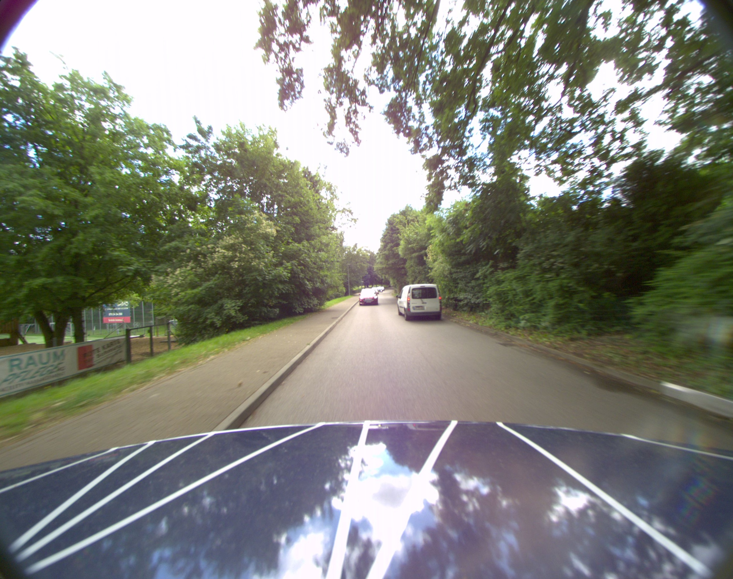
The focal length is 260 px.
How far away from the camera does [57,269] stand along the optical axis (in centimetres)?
1041

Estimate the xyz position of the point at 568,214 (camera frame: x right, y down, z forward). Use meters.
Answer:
(6.74, -2.62, 8.64)

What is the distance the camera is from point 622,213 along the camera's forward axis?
6.98 metres

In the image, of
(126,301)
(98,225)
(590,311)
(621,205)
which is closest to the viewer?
(590,311)

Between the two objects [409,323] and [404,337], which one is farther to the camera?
[409,323]

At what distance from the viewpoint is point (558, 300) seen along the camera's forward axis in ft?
20.0

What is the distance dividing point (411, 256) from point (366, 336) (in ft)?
50.0

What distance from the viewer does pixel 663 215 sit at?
6.12 m

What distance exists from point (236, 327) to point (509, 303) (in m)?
10.7

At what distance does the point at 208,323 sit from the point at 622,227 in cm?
1431

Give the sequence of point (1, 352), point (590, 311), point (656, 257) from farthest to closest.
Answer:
1. point (1, 352)
2. point (656, 257)
3. point (590, 311)

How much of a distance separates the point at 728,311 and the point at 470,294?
872 cm

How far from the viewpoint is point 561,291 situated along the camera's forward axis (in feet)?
19.8

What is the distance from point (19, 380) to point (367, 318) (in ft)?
43.3

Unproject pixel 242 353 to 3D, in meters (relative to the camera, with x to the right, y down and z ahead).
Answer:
(-3.23, 1.58, 6.64)

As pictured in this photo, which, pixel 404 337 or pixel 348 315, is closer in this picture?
pixel 404 337

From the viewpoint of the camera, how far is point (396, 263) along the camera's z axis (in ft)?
99.8

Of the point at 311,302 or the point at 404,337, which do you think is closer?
the point at 404,337

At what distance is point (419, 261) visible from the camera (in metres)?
20.6

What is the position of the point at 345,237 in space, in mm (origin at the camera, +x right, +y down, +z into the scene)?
(-4299, -10318, 48370)

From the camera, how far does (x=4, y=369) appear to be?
8177mm

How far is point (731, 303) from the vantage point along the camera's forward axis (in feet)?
10.3

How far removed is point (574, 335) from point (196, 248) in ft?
46.5
